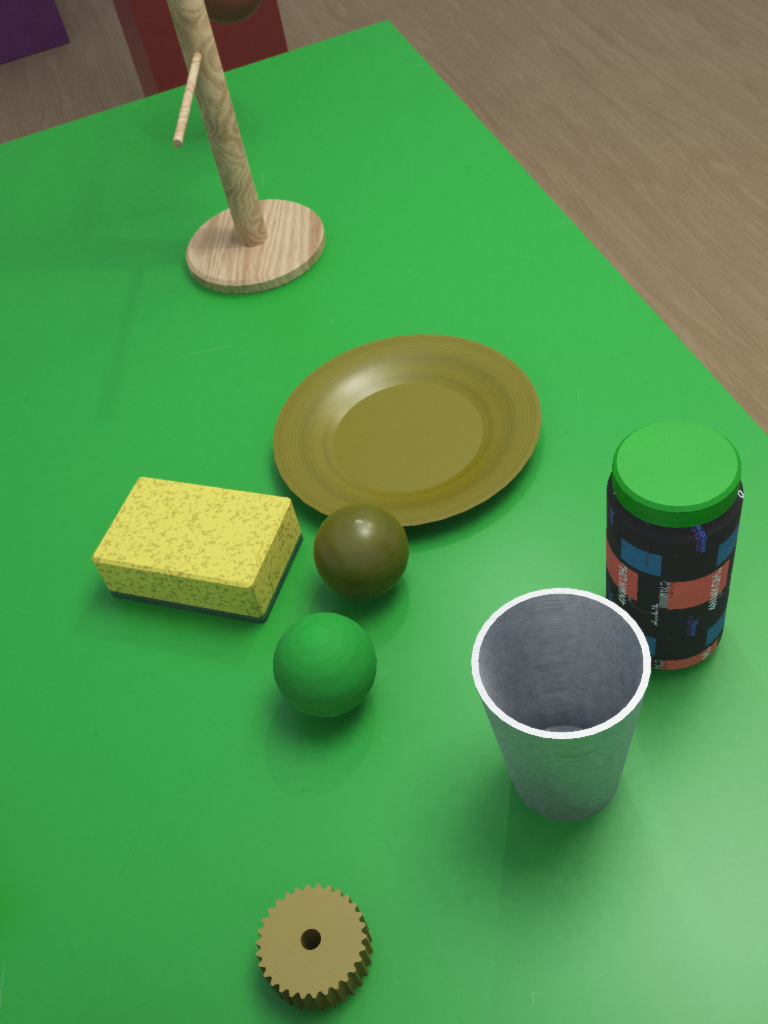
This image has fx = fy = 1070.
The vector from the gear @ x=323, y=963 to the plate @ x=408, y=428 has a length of three hundred fifty-nine millimetres.
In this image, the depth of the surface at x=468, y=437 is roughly seven hundred eighteen millimetres.
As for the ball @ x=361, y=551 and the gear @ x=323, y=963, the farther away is the ball.
